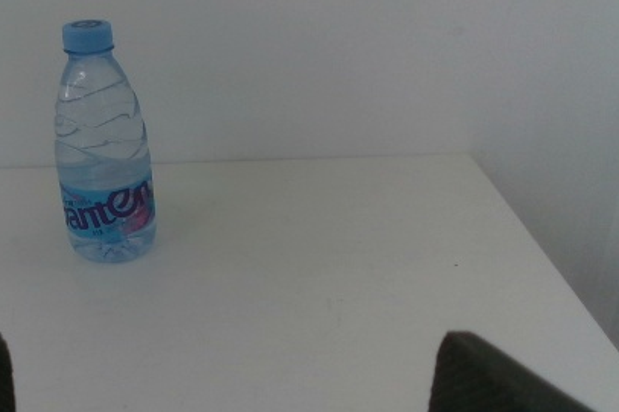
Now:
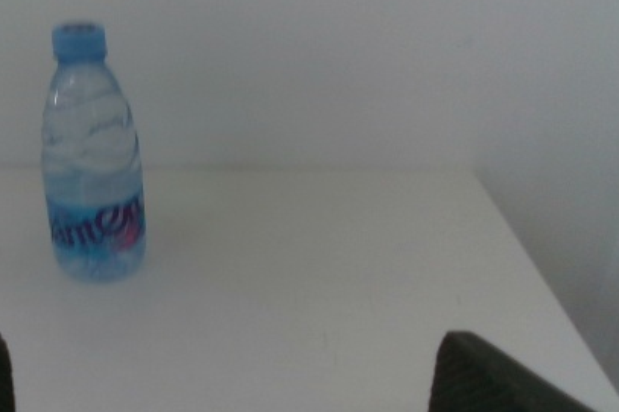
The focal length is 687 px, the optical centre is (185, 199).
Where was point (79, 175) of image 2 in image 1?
[91, 161]
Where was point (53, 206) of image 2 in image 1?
[67, 191]
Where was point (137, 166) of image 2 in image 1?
[145, 152]
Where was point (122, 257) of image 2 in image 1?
[134, 239]
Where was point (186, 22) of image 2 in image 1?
[187, 20]
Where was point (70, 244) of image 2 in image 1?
[84, 226]
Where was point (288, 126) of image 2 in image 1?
[289, 116]
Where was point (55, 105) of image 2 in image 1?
[66, 97]
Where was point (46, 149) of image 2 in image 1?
[59, 139]
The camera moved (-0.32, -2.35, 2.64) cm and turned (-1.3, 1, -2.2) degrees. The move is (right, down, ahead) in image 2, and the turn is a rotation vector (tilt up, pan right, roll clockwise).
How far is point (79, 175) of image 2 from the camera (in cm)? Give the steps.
Same point in image 1: (91, 161)
Lens distortion: small
With the camera's turn undone = (91, 161) rotated by (1.3, -1, 2.2) degrees = (80, 141)
Disparity in y = 141 - 175 = -34 px
Pixels from centre = 141 - 199 = -58 px
Depth = (focal length * move down - pixels from centre * move ahead) / disparity = (687 * (-2.35) - (-58) * 2.64) / (-34) = (-1614.45 - (-153.12)) / (-34) = -1461.33 / (-34) = 43.0 cm
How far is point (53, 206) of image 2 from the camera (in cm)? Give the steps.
Same point in image 1: (67, 191)
Lens distortion: small
With the camera's turn undone = (67, 191) rotated by (1.3, -1, 2.2) degrees = (55, 171)
Disparity in y = 171 - 206 = -35 px
Pixels from centre = 171 - 199 = -28 px
Depth = (focal length * move down - pixels from centre * move ahead) / disparity = (687 * (-2.35) - (-28) * 2.64) / (-35) = (-1614.45 - (-73.92)) / (-35) = -1540.53 / (-35) = 44.0 cm
